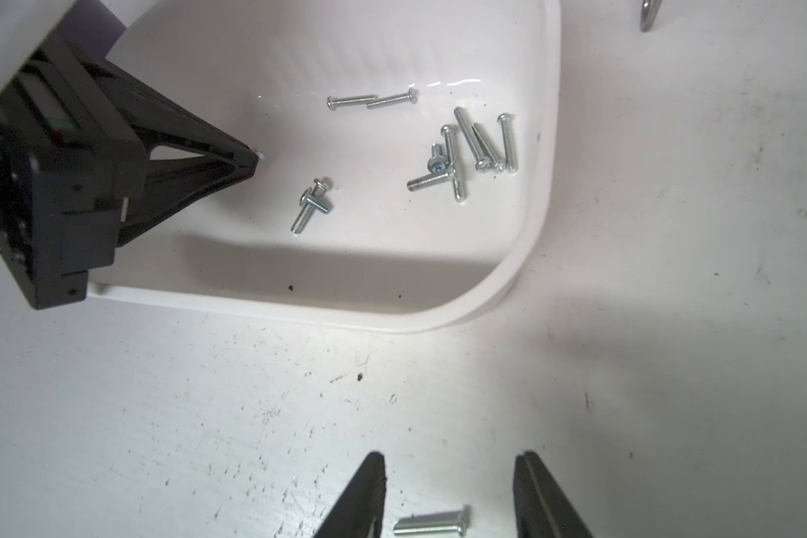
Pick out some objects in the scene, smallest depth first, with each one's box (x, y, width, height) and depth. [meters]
1. silver metal screw: [393, 510, 75, 27], 0.147 m
2. silver metal screw: [427, 143, 23, 30], 0.190 m
3. silver metal screw: [498, 113, 20, 61], 0.191 m
4. silver metal screw: [441, 124, 25, 78], 0.196 m
5. silver metal screw: [291, 178, 38, 57], 0.203 m

